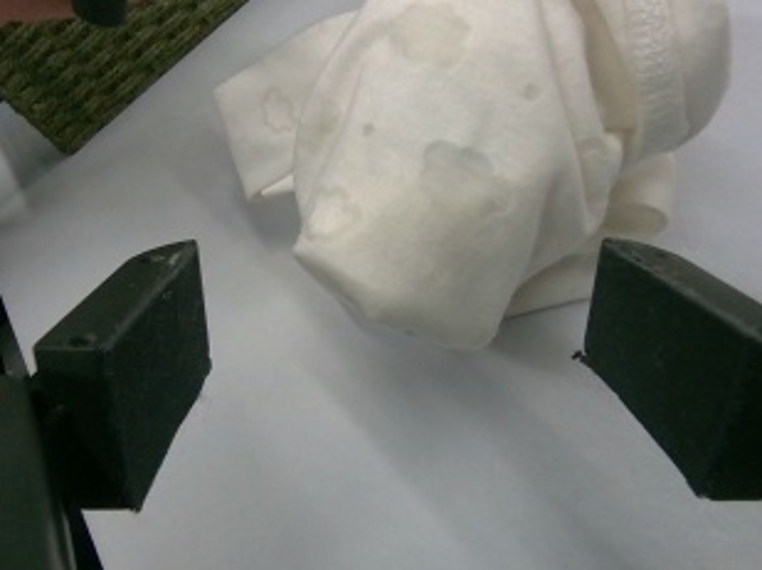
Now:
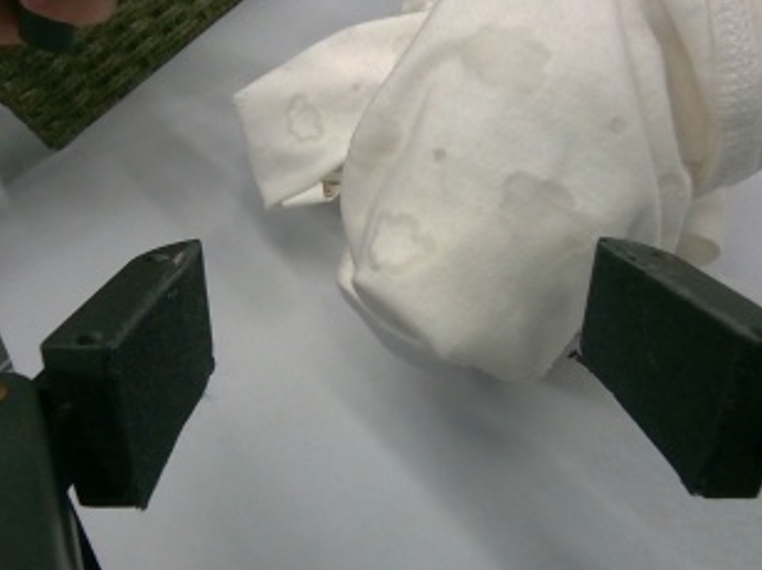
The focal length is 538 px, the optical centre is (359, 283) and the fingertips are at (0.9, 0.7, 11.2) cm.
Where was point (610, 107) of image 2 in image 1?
[524, 74]
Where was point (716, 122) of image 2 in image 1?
[636, 86]
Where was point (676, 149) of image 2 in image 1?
[596, 114]
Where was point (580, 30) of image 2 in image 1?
[498, 3]
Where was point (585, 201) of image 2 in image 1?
[503, 166]
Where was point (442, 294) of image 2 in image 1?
[369, 260]
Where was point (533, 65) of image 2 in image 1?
[454, 39]
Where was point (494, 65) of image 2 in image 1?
[417, 41]
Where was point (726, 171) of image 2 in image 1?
[652, 135]
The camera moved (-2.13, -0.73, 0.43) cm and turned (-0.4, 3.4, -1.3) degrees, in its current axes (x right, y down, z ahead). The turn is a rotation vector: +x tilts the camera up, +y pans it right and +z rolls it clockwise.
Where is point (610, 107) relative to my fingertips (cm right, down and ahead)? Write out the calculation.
Match in image 1: (524, 74)
Lens distortion: small
With the camera's turn undone = (524, 74) rotated by (0.4, -3.4, 1.3) degrees = (495, 77)
Shift in x = 495 − 610 = -115 px
Pixels from centre = 495 − 359 = 136 px
Depth = (focal length × move right − pixels from centre × move ahead) / shift = (538 × (-2.13) − 136 × 0.43) / (-115) = (-1145.94 − 58.48) / (-115) = -1204.42 / (-115) = 10.5 cm
Right of the camera = (x − centre x) × depth / focal length = (610 − 359) × 10.5 / 538 = 4.9 cm
Down from the camera = (y − centre y) × depth / focal length = (107 − 283) × 10.5 / 538 = -3.4 cm
Offset = (right, down, depth) − fingertips = (4.9, -3.4, 10.5) − (0.9, 0.7, 11.2) = (4.0, -4.1, -0.7) cm
Between the fingers? no
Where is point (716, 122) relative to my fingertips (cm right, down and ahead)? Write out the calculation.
Match in image 1: (636, 86)
Lens distortion: small
With the camera's turn undone = (636, 86) rotated by (0.4, -3.4, 1.3) degrees = (602, 93)
Shift in x = 602 − 716 = -114 px
Pixels from centre = 602 − 359 = 243 px
Depth = (focal length × move right − pixels from centre × move ahead) / shift = (538 × (-2.13) − 243 × 0.43) / (-114) = (-1145.94 − 104.49) / (-114) = -1250.43 / (-114) = 11.0 cm
Right of the camera = (x − centre x) × depth / focal length = (716 − 359) × 11.0 / 538 = 7.3 cm
Down from the camera = (y − centre y) × depth / focal length = (122 − 283) × 11.0 / 538 = -3.3 cm
Offset = (right, down, depth) − fingertips = (7.3, -3.3, 11.0) − (0.9, 0.7, 11.2) = (6.4, -4.0, -0.2) cm
Between the fingers? no
